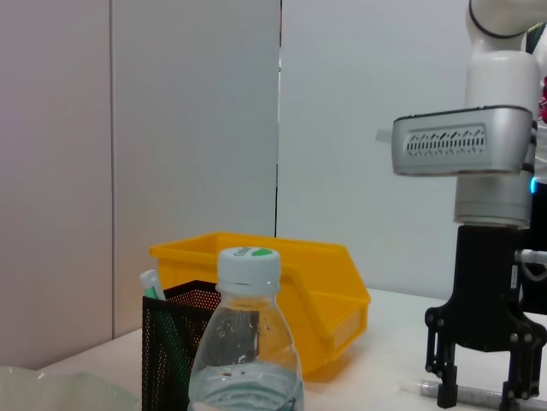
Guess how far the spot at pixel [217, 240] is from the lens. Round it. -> about 68 centimeters
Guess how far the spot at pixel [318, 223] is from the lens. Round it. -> about 93 centimeters
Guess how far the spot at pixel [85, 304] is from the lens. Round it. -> about 59 centimeters
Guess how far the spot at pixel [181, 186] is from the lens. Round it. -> about 72 centimeters
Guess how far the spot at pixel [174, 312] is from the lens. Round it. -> about 41 centimeters
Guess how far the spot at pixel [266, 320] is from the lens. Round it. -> about 25 centimeters
